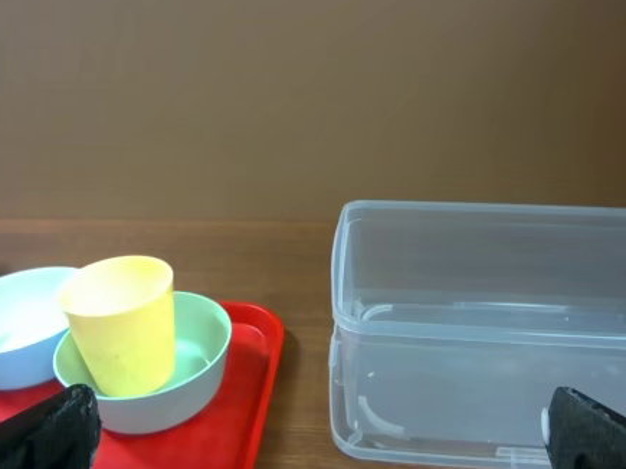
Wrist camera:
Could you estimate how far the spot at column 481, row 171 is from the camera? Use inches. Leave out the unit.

23.1

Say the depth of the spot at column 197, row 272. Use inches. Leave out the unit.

20.1

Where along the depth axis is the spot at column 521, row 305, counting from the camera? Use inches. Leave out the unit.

17.2

